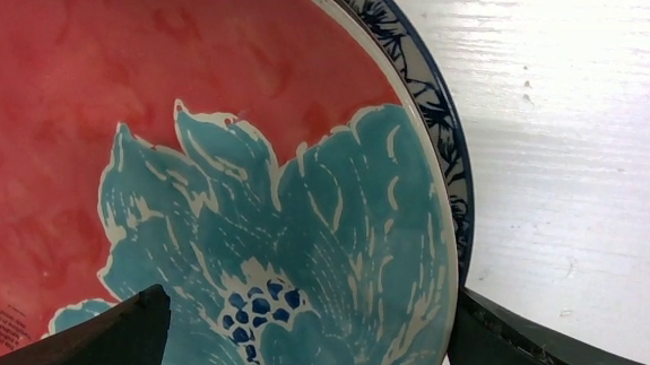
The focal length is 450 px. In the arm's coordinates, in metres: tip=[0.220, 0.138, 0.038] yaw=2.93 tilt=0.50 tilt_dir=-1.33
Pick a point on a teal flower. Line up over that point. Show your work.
Teal flower: at (306, 272)
Going straight down, the gripper lands at: (303, 291)
Error right in the picture ≈ 0.001 m
Error up in the picture ≈ 0.007 m
Picture right, in the arm's axes = (cos(yaw), sin(yaw)) = (cos(2.93), sin(2.93)) = (-0.978, 0.210)
Picture up, in the arm's axes = (-sin(yaw), cos(yaw)) = (-0.210, -0.978)
Move = error right × picture right + error up × picture up = 0.001 × (-0.978, 0.210) + 0.007 × (-0.210, -0.978) = (-0.002, -0.007) m
Goal = tip + move = (0.220, 0.138) + (-0.002, -0.007) = (0.218, 0.131) m
Length of the move = √((-0.002)² + (-0.007)²) = 0.007 m
Lined up already (within 0.02 m)? 0.007 < 0.02, so yes
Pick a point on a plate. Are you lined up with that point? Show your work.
Plate: at (181, 120)
Going straight down, the gripper lands at: (303, 291)
Error right in the picture ≈ -0.038 m
Error up in the picture ≈ 0.055 m
Picture right, in the arm's axes = (cos(yaw), sin(yaw)) = (cos(2.93), sin(2.93)) = (-0.978, 0.210)
Picture up, in the arm's axes = (-sin(yaw), cos(yaw)) = (-0.210, -0.978)
Move = error right × picture right + error up × picture up = -0.038 × (-0.978, 0.210) + 0.055 × (-0.210, -0.978) = (0.026, -0.062) m
Goal = tip + move = (0.220, 0.138) + (0.026, -0.062) = (0.246, 0.076) m
Length of the move = √(0.026² + (-0.062)²) = 0.067 m
Lined up (within 0.02 m)? 0.067 ≥ 0.02, so no
